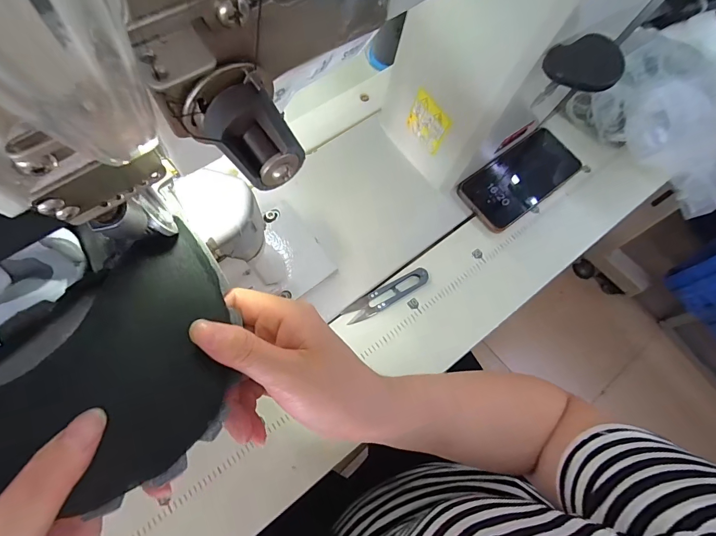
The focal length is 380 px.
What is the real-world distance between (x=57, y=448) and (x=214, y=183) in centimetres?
16.2

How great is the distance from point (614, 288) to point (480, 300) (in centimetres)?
104.4

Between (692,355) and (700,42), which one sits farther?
(692,355)

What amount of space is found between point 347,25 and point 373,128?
0.363 meters

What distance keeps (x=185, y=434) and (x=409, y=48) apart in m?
0.364

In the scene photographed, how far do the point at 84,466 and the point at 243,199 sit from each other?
0.160 metres

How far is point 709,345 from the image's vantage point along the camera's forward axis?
44.73 inches

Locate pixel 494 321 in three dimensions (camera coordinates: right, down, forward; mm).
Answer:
(144, 57, 400)

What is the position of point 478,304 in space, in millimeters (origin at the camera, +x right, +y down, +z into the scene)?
(131, 39, 410)

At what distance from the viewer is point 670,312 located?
119.3 centimetres

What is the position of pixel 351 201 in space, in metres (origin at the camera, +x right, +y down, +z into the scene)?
(-0.008, -0.080, 0.456)

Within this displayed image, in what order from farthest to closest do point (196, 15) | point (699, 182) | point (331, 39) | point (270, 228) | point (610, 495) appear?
point (699, 182) > point (270, 228) > point (610, 495) > point (331, 39) > point (196, 15)

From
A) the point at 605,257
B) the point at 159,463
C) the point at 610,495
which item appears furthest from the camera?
the point at 605,257

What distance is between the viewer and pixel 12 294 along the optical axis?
0.812ft

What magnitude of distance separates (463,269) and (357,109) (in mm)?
242

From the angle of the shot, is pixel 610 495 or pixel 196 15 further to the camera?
pixel 610 495

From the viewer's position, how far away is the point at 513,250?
1.456 feet

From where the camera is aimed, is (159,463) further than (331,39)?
Yes

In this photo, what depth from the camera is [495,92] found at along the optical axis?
31.3cm

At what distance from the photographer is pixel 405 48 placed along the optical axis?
0.366 meters

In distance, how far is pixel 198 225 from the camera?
0.235 metres

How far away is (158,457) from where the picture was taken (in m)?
0.184

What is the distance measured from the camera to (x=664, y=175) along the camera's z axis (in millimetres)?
463
